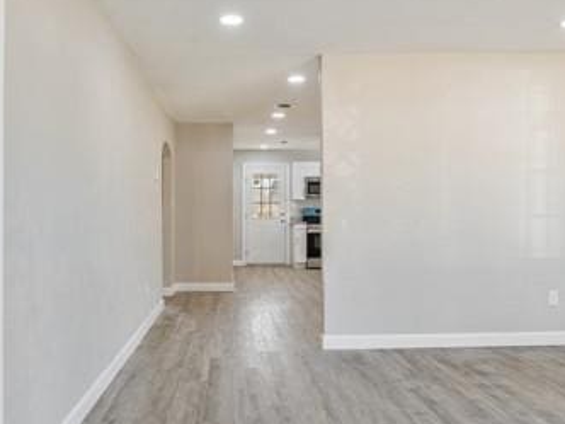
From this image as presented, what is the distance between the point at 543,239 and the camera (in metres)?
4.91

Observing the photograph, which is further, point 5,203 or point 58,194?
point 58,194

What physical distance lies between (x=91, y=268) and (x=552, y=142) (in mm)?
4065

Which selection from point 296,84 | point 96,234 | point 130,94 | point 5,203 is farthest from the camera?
point 296,84

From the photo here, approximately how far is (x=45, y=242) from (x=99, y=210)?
104cm

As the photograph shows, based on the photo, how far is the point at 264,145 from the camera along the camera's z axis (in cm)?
1058

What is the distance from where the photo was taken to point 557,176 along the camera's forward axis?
4927 mm

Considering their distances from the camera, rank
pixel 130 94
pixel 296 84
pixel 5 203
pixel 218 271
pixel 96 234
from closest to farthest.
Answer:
1. pixel 5 203
2. pixel 96 234
3. pixel 130 94
4. pixel 296 84
5. pixel 218 271

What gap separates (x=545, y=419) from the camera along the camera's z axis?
3.16 meters

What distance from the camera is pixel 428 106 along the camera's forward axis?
477 cm

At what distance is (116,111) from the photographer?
3.83 m

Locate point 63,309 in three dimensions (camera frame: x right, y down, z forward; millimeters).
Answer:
(-1109, 491, 2559)

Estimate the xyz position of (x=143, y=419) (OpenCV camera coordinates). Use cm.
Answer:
(-79, 118, 292)

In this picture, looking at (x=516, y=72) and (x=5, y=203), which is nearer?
(x=5, y=203)

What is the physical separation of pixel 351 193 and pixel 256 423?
2303mm

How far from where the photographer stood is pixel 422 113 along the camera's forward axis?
4758mm

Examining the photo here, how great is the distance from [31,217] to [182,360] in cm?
237

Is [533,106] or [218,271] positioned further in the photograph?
[218,271]

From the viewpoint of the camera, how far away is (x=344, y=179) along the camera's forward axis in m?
4.65

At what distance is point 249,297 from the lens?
23.9ft

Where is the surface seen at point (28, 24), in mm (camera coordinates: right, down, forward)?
(-1052, -773, 2089)

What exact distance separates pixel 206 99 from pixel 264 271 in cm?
458

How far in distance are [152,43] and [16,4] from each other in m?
2.22
